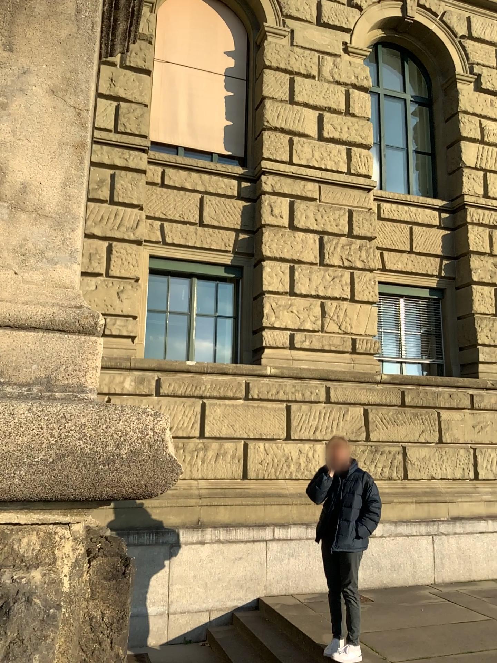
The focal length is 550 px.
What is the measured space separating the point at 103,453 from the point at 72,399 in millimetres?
118

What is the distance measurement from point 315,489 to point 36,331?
4.38 m

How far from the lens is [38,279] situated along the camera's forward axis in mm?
1021

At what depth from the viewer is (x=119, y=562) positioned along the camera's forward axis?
3.23ft

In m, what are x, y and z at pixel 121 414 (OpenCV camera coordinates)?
(-0.19, 0.14, 0.84)

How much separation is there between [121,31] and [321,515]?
4.39m

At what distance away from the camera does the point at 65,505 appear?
920 millimetres

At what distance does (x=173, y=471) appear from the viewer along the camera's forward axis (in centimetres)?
85

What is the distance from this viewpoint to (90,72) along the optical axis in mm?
1136

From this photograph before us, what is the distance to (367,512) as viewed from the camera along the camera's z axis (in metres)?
4.78

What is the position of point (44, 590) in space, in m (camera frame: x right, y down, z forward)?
(-0.31, 0.41, 0.85)

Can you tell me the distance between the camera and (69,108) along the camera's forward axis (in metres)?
1.10

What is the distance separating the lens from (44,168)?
1.06 meters

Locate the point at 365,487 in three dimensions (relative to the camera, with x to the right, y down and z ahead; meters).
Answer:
(1.03, 1.42, 4.84)

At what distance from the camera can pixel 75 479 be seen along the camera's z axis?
0.81 m
